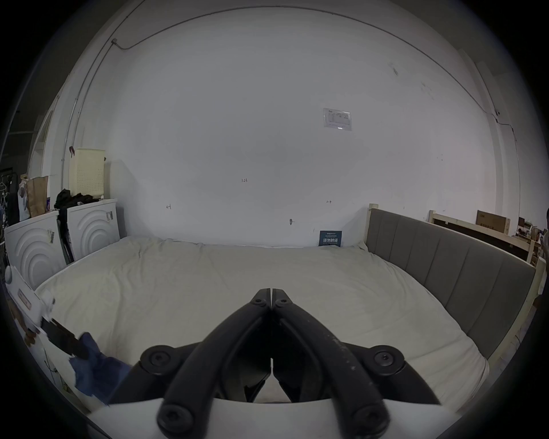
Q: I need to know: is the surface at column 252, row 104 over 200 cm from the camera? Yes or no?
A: no
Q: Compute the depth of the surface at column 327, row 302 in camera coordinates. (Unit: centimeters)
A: 53 cm
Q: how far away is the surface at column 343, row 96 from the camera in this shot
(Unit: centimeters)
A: 97 cm
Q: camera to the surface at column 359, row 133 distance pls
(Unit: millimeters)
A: 1032 mm
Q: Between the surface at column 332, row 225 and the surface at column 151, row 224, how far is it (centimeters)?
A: 151 cm
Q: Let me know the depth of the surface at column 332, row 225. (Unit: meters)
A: 1.17 m
